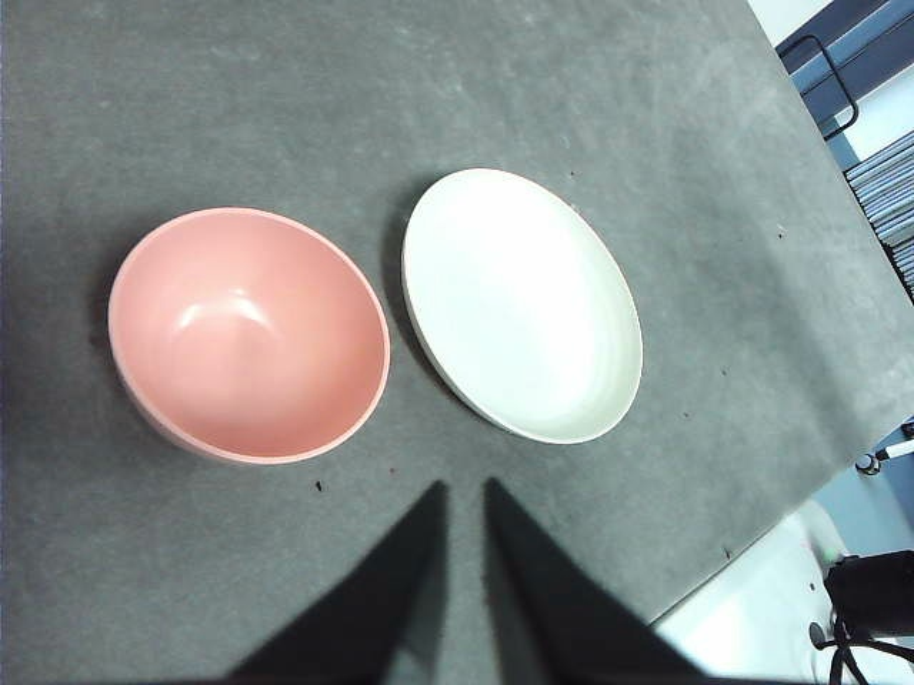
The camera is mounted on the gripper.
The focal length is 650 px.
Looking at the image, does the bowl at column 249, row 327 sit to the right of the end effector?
no

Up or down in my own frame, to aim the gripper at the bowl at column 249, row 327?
down

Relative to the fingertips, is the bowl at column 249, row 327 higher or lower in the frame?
higher

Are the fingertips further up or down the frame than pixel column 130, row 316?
down

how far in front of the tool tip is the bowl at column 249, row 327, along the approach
approximately 212 mm

